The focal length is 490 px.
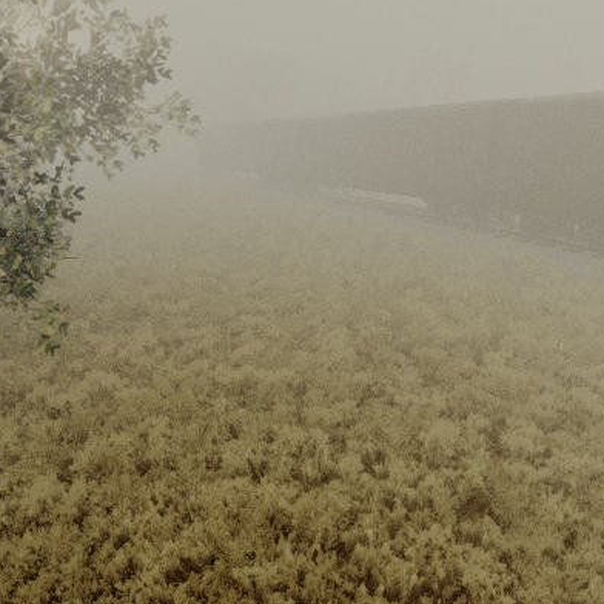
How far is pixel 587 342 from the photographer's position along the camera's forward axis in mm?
11184

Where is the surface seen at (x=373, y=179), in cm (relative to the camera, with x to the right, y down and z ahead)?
(360, -623, 2586)

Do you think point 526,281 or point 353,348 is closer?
point 353,348

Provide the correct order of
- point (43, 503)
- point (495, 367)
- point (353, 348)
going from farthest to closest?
point (353, 348) → point (495, 367) → point (43, 503)

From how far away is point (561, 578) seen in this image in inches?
203

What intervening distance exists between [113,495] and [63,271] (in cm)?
1218

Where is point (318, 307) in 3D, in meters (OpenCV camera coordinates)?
(0.41, 0.17, 13.48)

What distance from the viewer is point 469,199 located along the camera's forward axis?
67.4 feet

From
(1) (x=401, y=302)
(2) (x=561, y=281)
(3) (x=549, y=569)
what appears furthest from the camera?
(2) (x=561, y=281)

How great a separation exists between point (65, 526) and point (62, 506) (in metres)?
0.56

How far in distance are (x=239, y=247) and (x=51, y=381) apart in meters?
11.3

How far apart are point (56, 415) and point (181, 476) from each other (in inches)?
119

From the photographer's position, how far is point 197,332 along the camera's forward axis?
36.6 feet

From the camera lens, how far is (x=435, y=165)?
71.9 ft

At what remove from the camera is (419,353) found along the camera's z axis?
32.7 ft

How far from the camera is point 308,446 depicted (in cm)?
768

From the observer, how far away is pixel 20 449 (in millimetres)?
7064

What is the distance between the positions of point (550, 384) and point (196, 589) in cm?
711

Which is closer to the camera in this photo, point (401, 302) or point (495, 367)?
point (495, 367)

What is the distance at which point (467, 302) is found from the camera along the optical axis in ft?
45.0

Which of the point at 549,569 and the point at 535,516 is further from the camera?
the point at 535,516

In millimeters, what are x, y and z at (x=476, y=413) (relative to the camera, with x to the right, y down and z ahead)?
(2825, 1833, 8079)
